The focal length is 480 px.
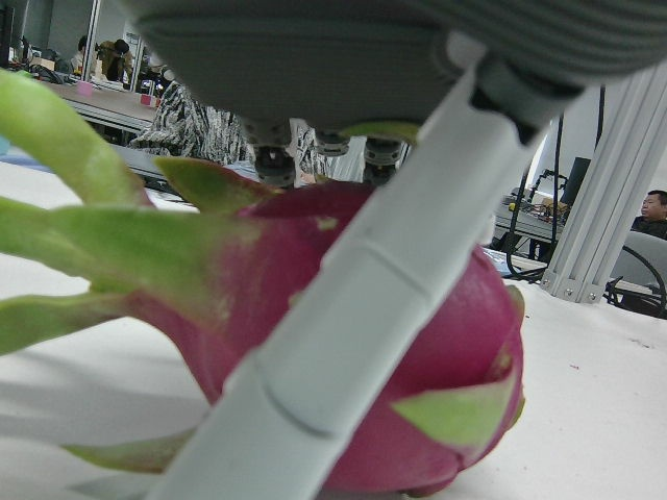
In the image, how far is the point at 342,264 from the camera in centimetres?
7.1

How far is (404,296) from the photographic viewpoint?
0.068 m

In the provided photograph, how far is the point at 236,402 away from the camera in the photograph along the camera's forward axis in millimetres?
69

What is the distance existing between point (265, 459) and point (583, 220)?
578 millimetres

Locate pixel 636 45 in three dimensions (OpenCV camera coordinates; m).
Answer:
(0.042, -0.028, 0.067)

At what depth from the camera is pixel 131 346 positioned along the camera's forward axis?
8.46 inches

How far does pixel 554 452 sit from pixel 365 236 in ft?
0.681

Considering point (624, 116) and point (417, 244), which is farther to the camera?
point (624, 116)

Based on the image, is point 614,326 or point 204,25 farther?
point 614,326

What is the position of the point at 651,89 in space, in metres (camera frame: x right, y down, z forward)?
(0.344, -0.173, 0.522)

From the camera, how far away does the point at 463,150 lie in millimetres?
71

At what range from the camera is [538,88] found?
0.231 ft

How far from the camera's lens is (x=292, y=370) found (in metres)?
0.067

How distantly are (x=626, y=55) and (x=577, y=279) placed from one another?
57.8 cm

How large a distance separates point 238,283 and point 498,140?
0.179 feet

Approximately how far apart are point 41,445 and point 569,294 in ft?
1.896

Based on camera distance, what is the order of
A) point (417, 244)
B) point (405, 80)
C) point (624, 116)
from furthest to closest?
point (624, 116)
point (405, 80)
point (417, 244)

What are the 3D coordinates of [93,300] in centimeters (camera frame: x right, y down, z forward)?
(-5.9, 1.3, 11.7)

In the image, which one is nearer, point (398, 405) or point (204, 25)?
point (204, 25)

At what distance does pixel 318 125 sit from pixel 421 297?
0.057 m

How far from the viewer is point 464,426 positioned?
10.4 cm

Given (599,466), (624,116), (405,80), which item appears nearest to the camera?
(405,80)

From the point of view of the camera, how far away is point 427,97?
96mm
